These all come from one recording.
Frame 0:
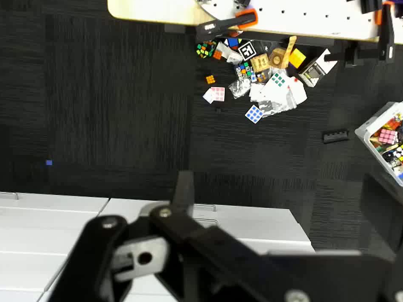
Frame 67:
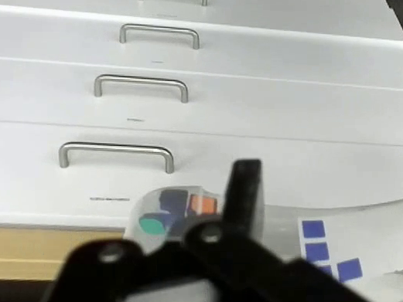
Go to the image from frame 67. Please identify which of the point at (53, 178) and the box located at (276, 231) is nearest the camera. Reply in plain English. Closer: the box located at (276, 231)
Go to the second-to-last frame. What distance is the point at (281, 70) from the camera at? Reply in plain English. 1.32 m, roughly.
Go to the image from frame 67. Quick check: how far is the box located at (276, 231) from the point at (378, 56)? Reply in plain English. Just about 0.54 m.
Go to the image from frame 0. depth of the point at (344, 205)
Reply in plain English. The camera is 1.51 m from the point at (344, 205).
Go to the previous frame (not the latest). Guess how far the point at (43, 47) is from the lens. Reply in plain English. 1.32 m from the camera.
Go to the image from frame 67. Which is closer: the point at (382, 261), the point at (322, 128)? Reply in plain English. I'd say the point at (382, 261).
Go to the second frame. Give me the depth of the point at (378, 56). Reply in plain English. It's about 0.84 m away.
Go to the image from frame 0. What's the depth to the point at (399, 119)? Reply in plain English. Around 1.28 m.
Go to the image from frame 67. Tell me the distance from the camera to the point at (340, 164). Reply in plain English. The camera is 0.62 m from the point at (340, 164).
